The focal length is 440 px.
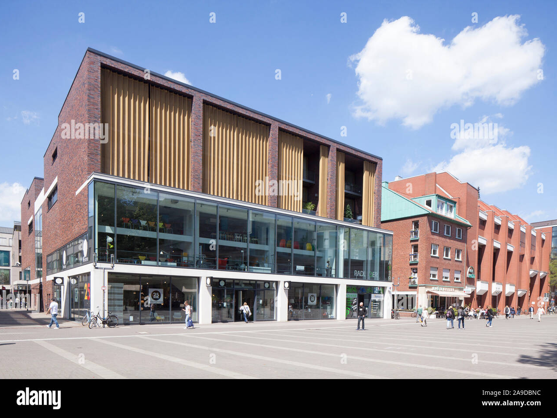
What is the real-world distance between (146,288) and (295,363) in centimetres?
1646

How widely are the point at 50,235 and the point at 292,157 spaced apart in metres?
24.5

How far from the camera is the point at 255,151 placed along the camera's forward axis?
1358 inches

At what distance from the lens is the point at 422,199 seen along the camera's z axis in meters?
53.1

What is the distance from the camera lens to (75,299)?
2938 cm

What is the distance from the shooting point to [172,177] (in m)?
29.1

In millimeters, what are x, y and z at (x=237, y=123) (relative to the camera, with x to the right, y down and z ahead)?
(-3098, -6511, 33501)

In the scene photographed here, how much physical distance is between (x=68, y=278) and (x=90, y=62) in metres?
15.4

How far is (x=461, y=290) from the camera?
54.5m

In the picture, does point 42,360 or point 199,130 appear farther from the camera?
point 199,130

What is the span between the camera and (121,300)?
25.1 metres

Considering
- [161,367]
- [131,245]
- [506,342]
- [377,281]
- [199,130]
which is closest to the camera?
[161,367]

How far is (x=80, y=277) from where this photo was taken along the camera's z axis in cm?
2815

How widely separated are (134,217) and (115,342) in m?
10.4

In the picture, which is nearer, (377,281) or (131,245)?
(131,245)

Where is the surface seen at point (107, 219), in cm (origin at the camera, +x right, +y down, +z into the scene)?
(-978, 61, 2510)

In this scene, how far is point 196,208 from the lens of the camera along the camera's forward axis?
29096 millimetres

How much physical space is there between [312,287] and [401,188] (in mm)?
29718

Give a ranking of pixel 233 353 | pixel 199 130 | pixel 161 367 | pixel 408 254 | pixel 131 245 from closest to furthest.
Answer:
pixel 161 367 < pixel 233 353 < pixel 131 245 < pixel 199 130 < pixel 408 254

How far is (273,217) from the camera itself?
34000mm

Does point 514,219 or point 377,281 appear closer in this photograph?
point 377,281

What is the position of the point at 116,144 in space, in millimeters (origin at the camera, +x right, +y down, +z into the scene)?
(-9959, -3986, 27005)

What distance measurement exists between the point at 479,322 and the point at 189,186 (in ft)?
107
